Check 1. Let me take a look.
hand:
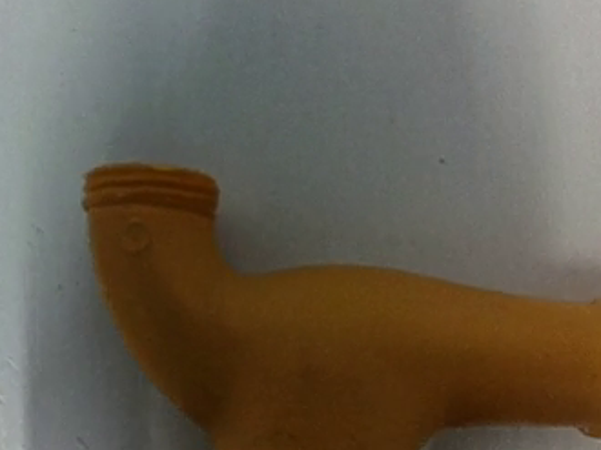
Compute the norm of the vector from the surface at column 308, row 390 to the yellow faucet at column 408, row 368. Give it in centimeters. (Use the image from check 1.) around 1.3 centimeters
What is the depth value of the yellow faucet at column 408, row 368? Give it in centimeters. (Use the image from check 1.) around 7.9 centimeters
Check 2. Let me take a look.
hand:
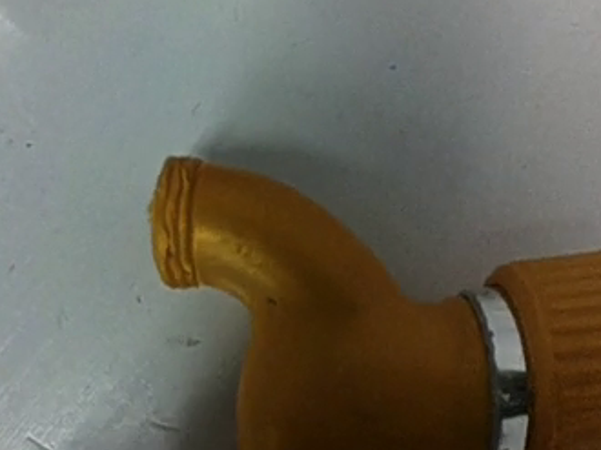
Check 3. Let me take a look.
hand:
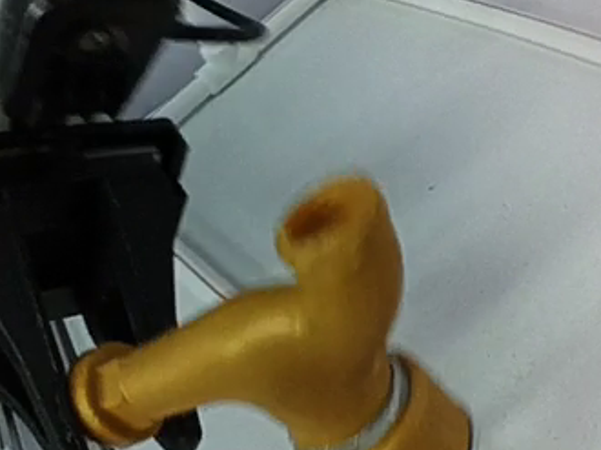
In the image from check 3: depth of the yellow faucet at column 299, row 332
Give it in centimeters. around 10.5 centimeters
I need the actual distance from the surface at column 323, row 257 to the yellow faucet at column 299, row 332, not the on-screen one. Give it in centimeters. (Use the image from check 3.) around 1.4 centimeters
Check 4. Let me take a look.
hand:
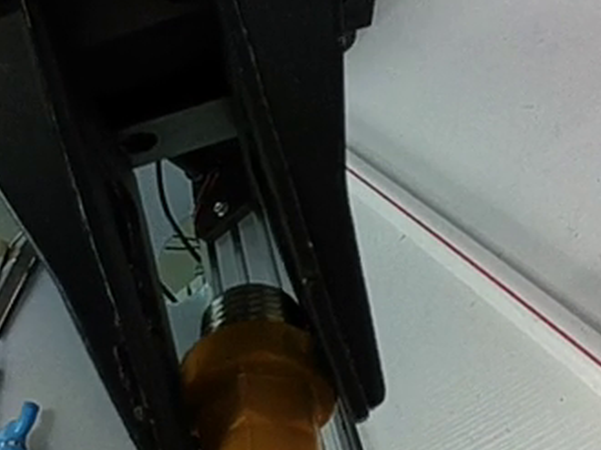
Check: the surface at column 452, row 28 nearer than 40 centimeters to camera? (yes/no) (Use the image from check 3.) no
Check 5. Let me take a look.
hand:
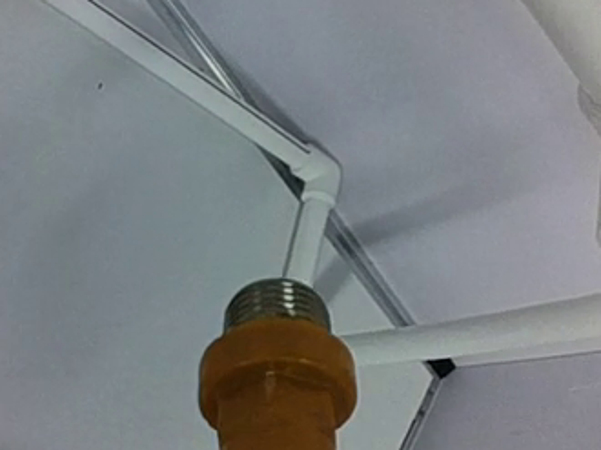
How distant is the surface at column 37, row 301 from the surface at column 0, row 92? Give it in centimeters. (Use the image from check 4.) around 78.2 centimeters
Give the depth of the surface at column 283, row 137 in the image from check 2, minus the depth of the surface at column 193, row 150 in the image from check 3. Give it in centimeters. -54.2 centimeters
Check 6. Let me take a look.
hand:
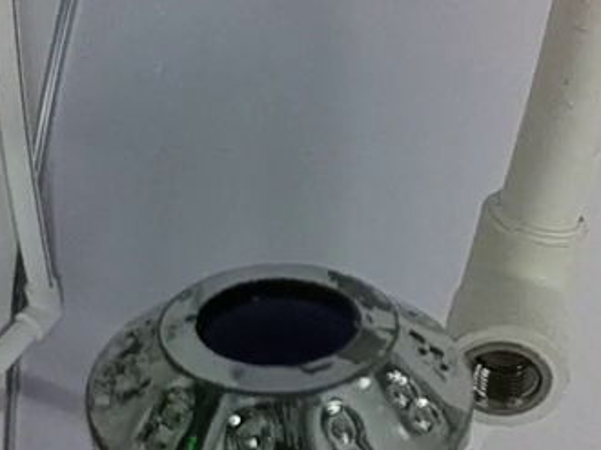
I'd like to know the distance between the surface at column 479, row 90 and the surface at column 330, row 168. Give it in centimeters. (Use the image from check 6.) around 14.4 centimeters
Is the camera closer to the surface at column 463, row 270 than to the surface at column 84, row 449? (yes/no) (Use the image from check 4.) yes
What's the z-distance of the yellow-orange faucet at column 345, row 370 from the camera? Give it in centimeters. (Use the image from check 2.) around 8.1 centimeters
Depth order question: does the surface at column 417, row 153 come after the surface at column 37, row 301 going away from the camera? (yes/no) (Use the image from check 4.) no
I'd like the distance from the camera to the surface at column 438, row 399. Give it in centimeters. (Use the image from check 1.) around 8.0 centimeters
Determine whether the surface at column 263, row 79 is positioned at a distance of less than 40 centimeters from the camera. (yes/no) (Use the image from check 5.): no
